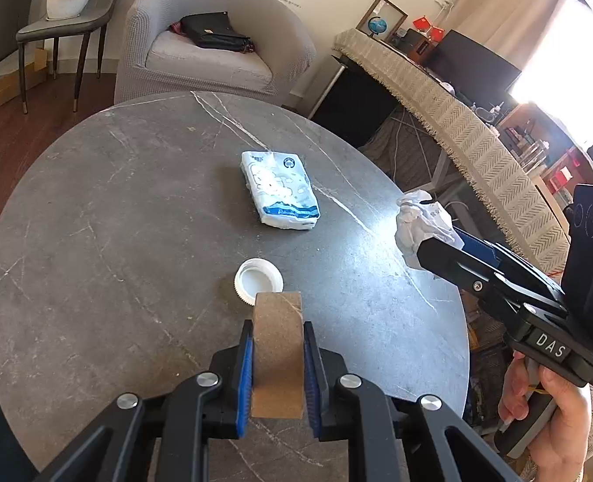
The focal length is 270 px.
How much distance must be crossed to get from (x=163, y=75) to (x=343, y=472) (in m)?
1.070

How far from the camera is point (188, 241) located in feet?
0.560

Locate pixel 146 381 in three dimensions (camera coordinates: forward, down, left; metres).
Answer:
(0.110, 0.072, 0.077)

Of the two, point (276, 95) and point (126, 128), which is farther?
point (276, 95)

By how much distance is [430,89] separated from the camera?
847mm

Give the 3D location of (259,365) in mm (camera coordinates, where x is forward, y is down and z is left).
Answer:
(98, 49, 14)

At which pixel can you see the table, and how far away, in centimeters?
(105, 233), 14.1 centimeters

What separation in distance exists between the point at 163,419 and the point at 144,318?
8.5 centimetres

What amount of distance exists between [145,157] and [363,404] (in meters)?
0.225

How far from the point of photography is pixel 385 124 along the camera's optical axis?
1.579m

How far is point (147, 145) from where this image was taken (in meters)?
0.200

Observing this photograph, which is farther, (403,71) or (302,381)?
(403,71)

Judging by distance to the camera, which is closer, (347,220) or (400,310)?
(400,310)

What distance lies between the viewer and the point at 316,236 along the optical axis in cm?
23.5

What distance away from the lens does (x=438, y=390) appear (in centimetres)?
20.5

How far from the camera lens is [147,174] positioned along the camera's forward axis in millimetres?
183

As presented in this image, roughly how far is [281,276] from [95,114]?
240mm

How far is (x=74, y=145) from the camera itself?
160 millimetres

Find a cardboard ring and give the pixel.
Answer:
(278, 352)
